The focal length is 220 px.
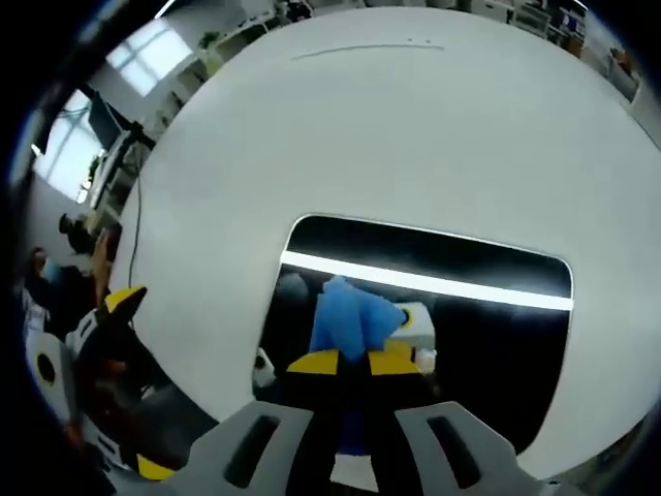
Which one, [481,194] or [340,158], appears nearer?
[481,194]

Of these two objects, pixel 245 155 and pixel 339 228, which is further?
pixel 245 155

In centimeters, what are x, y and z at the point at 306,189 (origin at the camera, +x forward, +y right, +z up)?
(18.9, -3.3, 5.6)

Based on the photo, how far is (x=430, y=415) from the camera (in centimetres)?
5.3

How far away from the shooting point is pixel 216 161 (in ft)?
0.827

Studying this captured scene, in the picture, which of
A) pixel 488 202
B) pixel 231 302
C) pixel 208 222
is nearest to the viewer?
pixel 488 202

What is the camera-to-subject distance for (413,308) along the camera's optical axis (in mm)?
133

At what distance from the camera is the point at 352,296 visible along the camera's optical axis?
4.52 inches

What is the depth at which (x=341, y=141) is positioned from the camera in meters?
0.198

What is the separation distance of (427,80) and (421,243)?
23.6cm

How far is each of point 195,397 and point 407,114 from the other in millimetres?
380

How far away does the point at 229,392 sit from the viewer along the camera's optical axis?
5.87 inches

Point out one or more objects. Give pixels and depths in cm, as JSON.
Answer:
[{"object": "blue cleaning cloth", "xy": [351, 318], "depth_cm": 10.9}]

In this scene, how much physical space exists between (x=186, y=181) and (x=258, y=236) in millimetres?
210

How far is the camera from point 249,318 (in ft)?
0.543

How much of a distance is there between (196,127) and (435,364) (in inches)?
21.77

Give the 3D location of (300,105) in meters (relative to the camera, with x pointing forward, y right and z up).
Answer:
(0.240, -0.058, 0.196)

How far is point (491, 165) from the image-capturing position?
15.1cm
